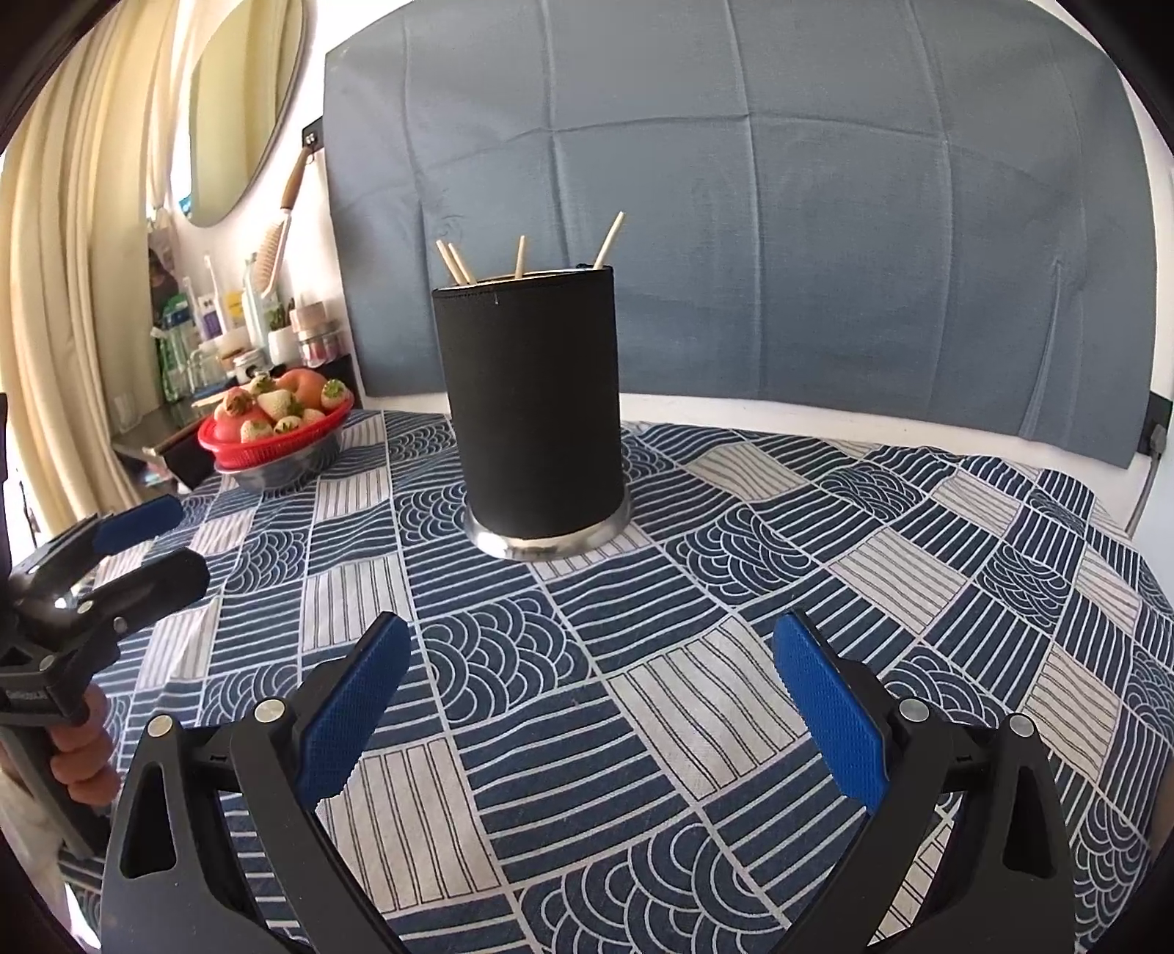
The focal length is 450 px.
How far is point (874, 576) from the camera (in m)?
0.22
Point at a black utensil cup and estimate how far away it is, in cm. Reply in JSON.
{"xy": [527, 349], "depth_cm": 21.6}
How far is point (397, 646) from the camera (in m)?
0.10
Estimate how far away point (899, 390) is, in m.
0.38
